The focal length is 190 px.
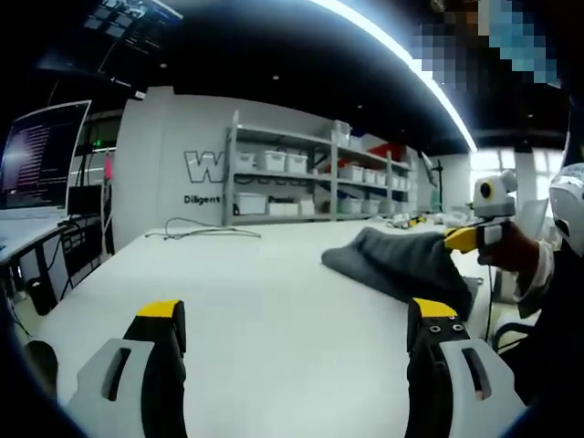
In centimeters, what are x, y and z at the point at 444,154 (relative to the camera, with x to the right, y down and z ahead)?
(470.6, -200.6, 450.5)

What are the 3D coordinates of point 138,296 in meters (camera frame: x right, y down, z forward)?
(-0.272, 0.134, 0.231)

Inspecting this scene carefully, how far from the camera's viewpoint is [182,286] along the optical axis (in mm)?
305

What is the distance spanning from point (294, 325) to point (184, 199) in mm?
2703

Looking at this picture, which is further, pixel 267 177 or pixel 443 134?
pixel 443 134

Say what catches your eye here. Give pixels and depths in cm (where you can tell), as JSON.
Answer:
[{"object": "towel", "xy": [392, 260], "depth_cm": 31.1}, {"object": "metal shelving rack", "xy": [310, 182]}, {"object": "bare white table", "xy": [255, 301], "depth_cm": 28.7}, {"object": "dark wall lettering", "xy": [203, 167], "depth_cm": 249.6}]

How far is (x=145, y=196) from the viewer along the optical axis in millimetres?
1917

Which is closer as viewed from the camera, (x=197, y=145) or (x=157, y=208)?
(x=157, y=208)

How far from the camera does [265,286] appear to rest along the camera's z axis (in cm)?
34.5

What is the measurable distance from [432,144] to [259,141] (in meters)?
4.944

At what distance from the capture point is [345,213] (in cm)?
319.9

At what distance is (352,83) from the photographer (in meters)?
2.412

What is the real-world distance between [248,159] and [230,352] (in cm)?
244.1

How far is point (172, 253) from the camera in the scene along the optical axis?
50.1 cm

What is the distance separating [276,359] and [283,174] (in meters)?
2.360

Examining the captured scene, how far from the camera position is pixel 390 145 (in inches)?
178.12

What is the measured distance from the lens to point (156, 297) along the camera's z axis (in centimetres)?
24.3

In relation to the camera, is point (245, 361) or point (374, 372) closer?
point (374, 372)
